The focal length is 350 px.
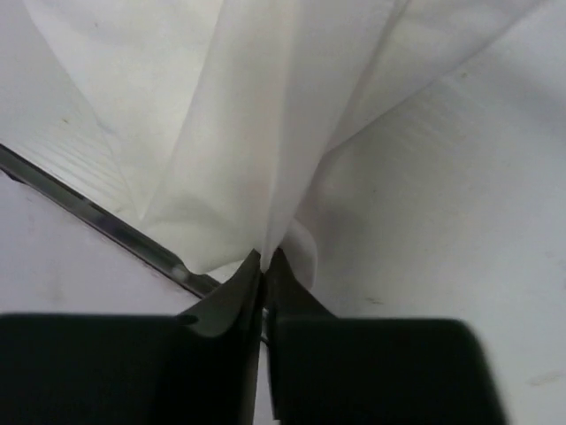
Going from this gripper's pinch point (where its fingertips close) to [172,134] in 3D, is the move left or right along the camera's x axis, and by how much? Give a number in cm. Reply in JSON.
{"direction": "left", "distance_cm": 3.7}

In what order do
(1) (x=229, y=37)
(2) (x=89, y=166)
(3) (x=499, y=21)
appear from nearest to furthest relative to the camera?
(3) (x=499, y=21) < (1) (x=229, y=37) < (2) (x=89, y=166)

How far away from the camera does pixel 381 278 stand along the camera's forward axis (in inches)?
5.62

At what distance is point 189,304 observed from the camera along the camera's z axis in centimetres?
18.4

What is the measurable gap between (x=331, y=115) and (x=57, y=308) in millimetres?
225

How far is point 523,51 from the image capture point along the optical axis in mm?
91

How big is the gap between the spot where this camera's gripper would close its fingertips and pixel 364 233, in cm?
4.2

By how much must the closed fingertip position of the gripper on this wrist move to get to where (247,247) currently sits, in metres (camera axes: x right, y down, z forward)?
(-0.010, -0.003, 0.005)

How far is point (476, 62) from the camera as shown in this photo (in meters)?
0.095

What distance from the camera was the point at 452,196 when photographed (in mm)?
116

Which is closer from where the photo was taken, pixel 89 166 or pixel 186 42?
pixel 186 42

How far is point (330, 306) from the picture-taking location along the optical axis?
16.0 centimetres

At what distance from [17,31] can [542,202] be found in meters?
0.197

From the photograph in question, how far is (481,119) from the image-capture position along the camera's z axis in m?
0.102

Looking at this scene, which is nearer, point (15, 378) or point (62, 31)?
point (15, 378)

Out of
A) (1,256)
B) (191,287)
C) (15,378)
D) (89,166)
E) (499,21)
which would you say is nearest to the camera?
(15,378)

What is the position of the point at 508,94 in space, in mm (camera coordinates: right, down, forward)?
(63, -35, 96)

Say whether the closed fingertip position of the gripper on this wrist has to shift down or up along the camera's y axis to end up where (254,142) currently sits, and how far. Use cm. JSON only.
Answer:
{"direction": "up", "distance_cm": 4.4}

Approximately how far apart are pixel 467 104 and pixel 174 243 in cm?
13.5

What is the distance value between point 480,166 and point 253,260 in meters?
0.081

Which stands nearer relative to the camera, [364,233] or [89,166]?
[364,233]

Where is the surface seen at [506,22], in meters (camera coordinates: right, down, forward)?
(0.058, -0.050, 0.089)

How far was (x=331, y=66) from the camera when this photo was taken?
107 mm

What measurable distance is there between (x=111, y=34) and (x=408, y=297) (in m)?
0.150

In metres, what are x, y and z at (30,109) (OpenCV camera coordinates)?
(-0.111, -0.048, 0.150)

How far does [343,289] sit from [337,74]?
0.291 feet

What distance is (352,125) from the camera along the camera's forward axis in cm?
11.6
